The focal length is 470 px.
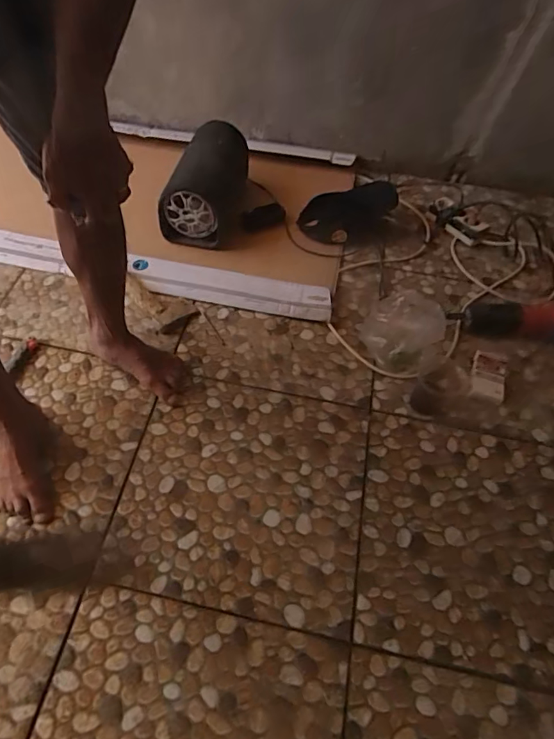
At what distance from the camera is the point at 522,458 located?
33.94 inches

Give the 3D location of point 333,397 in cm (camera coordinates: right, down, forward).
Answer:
(10.6, 5.6, 90.6)

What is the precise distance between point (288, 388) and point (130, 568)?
1.391ft

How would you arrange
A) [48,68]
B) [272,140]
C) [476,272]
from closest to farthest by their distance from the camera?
1. [48,68]
2. [476,272]
3. [272,140]

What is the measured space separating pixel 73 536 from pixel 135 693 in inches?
9.45

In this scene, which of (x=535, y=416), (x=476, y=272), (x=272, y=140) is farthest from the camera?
(x=272, y=140)

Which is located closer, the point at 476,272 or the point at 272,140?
the point at 476,272

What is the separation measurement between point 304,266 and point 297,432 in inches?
17.98

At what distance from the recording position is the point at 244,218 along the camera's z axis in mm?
1217

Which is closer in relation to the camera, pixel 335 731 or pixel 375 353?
pixel 335 731

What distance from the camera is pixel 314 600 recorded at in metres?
0.70

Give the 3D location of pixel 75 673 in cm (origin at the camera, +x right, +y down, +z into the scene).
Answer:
(-28.0, 42.2, 61.0)

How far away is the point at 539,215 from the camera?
1.27 meters

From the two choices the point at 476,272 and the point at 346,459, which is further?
the point at 476,272

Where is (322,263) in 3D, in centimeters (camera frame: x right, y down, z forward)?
(10.3, -24.6, 111.8)

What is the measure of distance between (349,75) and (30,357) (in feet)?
3.17

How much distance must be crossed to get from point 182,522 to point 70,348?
17.10 inches

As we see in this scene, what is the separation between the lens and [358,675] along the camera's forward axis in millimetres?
650

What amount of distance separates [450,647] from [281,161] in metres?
1.16

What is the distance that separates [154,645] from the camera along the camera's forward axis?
64.1 centimetres

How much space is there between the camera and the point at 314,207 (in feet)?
4.01

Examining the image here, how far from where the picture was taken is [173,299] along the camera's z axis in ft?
3.32

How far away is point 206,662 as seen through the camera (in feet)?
2.09
